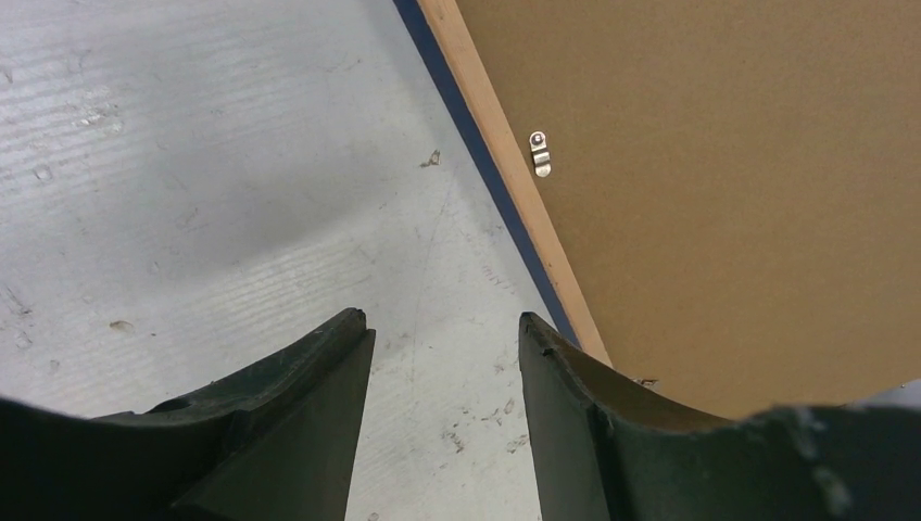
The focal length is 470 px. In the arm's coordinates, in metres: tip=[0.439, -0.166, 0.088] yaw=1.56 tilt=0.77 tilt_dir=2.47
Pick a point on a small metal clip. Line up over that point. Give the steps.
Small metal clip: at (539, 138)
Where the gripper would land: (361, 259)
Error right in the image ~ 0.087 m
Error up in the image ~ 0.052 m
Image right, in the arm's axes = (cos(yaw), sin(yaw)) = (cos(1.56), sin(1.56)) = (0.011, 1.000)
Image up, in the arm's axes = (-sin(yaw), cos(yaw)) = (-1.000, 0.011)
Move = error right * image right + error up * image up = 0.087 * (0.011, 1.000) + 0.052 * (-1.000, 0.011) = (-0.051, 0.088) m
Target = tip + move = (0.439, -0.166) + (-0.051, 0.088) = (0.388, -0.078) m
Length of the move = sqrt((-0.051)**2 + 0.088**2) = 0.102 m
Lined up already (within 0.02 m)? 0.102 >= 0.02, so no
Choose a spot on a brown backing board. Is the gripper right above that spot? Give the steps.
Brown backing board: at (723, 111)
Where the gripper would land: (361, 259)
Error right in the image ~ 0.204 m
Error up in the image ~ 0.066 m
Image right, in the arm's axes = (cos(yaw), sin(yaw)) = (cos(1.56), sin(1.56)) = (0.011, 1.000)
Image up, in the arm's axes = (-sin(yaw), cos(yaw)) = (-1.000, 0.011)
Move = error right * image right + error up * image up = 0.204 * (0.011, 1.000) + 0.066 * (-1.000, 0.011) = (-0.064, 0.205) m
Target = tip + move = (0.439, -0.166) + (-0.064, 0.205) = (0.375, 0.039) m
Length of the move = sqrt((-0.064)**2 + 0.205**2) = 0.215 m
Lined up (within 0.02 m)? 0.215 >= 0.02, so no
